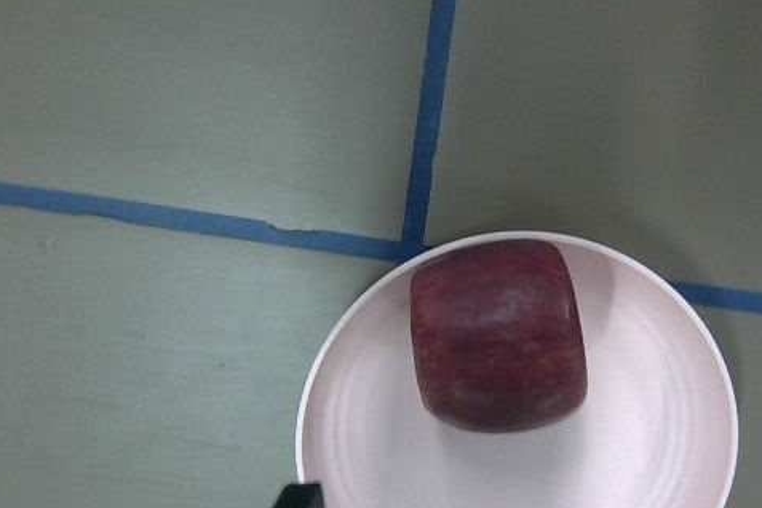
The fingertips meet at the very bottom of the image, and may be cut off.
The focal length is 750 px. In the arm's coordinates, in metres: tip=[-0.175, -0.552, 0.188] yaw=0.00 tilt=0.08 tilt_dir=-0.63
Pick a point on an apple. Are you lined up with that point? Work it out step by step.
Apple: at (497, 334)
Spot straight below the gripper: (512, 348)
Gap right in the image ≈ -0.005 m
Gap up in the image ≈ 0.004 m
Image right, in the arm's axes = (cos(yaw), sin(yaw)) = (cos(0.00), sin(0.00)) = (1.000, 0.000)
Image up, in the arm's axes = (-sin(yaw), cos(yaw)) = (0.000, 1.000)
Move = gap right × image right + gap up × image up = -0.005 × (1.000, 0.000) + 0.004 × (0.000, 1.000) = (-0.005, 0.004) m
Target = tip + move = (-0.175, -0.552) + (-0.005, 0.004) = (-0.180, -0.548) m
Length of the move = √((-0.005)² + 0.004²) = 0.006 m
Lined up (within 0.02 m)? 0.006 < 0.02, so yes
